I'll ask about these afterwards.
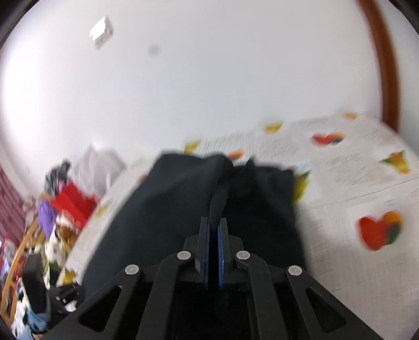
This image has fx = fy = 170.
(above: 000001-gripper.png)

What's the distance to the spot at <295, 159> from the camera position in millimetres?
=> I'd say 289 millimeters.
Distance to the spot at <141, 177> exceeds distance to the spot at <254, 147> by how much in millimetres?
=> Roughly 105 millimeters.
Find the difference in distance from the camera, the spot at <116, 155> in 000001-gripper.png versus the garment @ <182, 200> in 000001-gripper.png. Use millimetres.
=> The spot at <116, 155> in 000001-gripper.png sits 385 millimeters further back.
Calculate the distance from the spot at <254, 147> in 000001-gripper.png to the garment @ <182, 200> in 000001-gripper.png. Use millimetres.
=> Close to 251 millimeters.
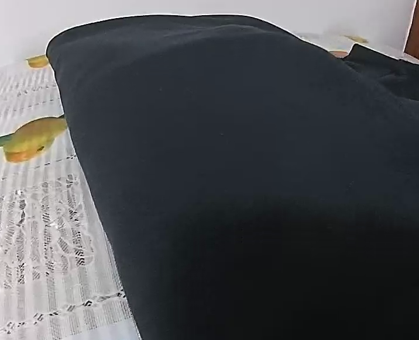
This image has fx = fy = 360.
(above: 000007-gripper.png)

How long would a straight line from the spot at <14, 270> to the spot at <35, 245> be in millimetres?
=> The distance is about 18 millimeters.
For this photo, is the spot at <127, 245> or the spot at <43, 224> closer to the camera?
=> It looks like the spot at <127, 245> is nearer.
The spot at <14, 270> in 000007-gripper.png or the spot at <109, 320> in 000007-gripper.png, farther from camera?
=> I'd go with the spot at <14, 270> in 000007-gripper.png.
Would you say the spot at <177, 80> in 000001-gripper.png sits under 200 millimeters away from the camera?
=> no
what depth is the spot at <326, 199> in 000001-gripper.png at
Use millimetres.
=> About 193 millimeters from the camera.
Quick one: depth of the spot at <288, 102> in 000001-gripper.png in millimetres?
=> Approximately 383 millimeters.
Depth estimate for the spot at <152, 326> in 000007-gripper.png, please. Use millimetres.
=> About 99 millimeters.
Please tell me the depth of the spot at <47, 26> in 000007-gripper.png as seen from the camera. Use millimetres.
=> Roughly 444 millimeters.
